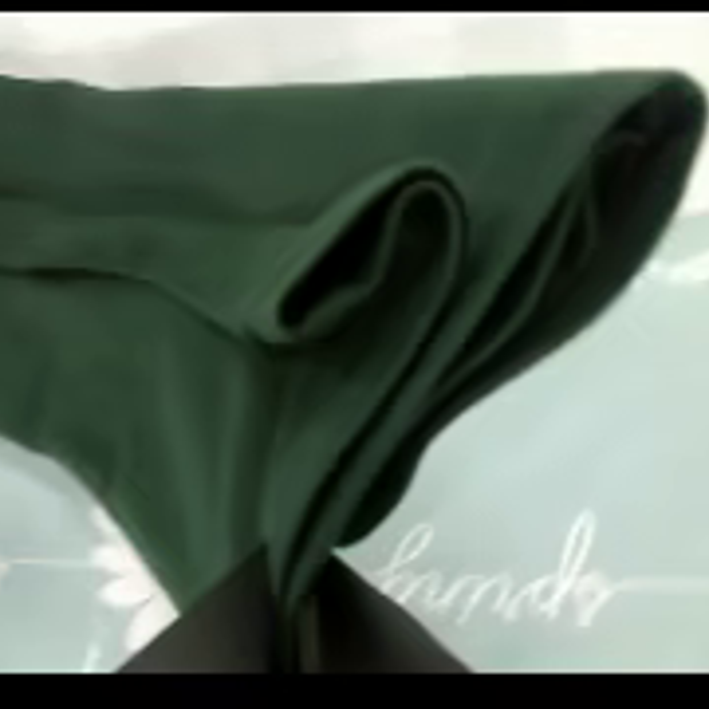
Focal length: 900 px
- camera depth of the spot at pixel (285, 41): 15in
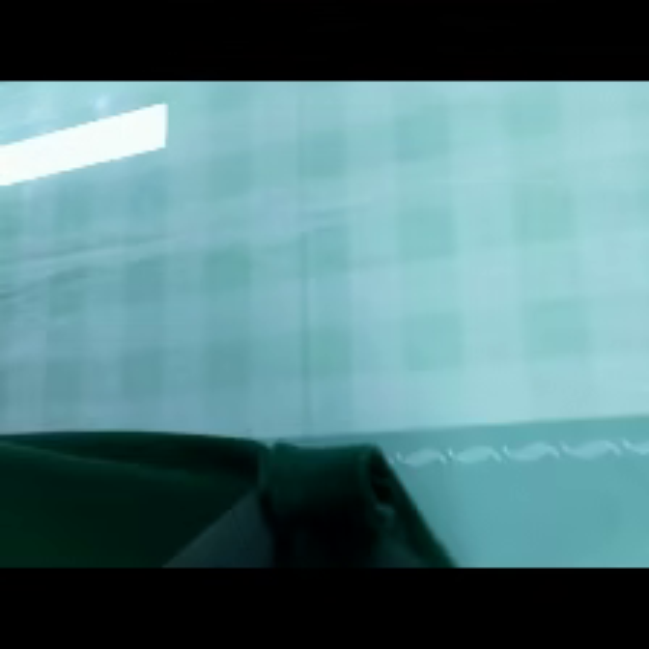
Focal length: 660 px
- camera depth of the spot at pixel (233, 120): 22in
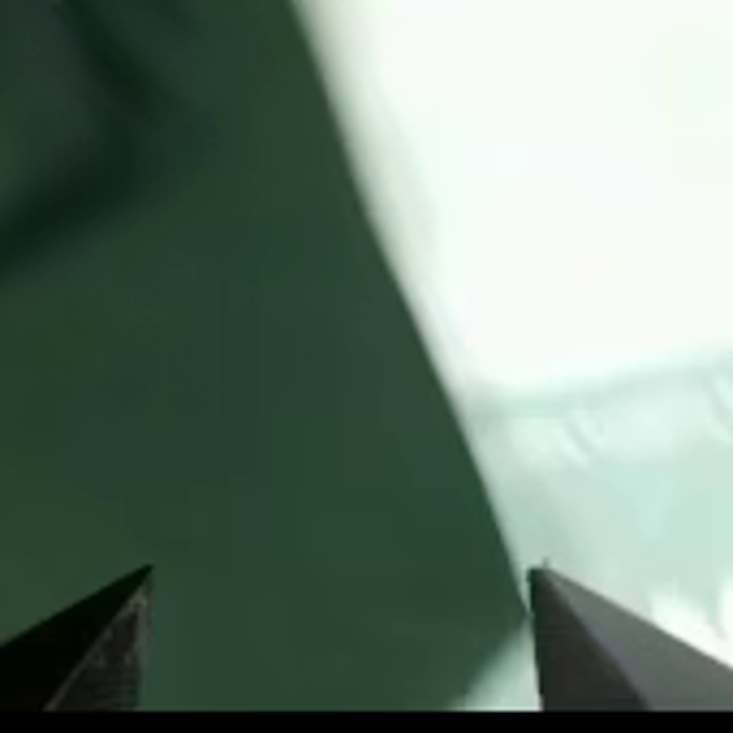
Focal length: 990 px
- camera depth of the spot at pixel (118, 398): 12in
